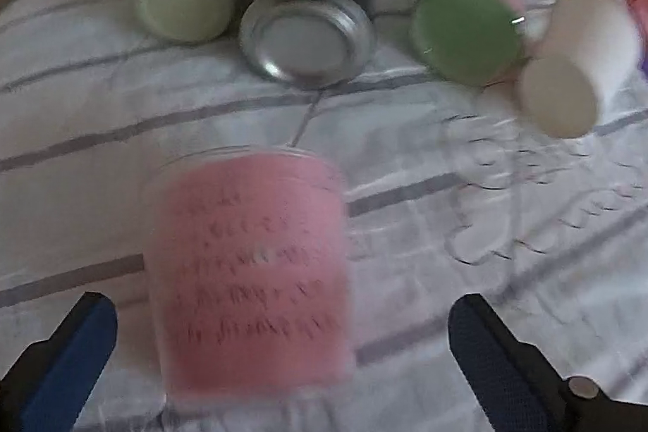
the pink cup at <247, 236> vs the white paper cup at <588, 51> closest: the pink cup
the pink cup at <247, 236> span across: 0.059 meters
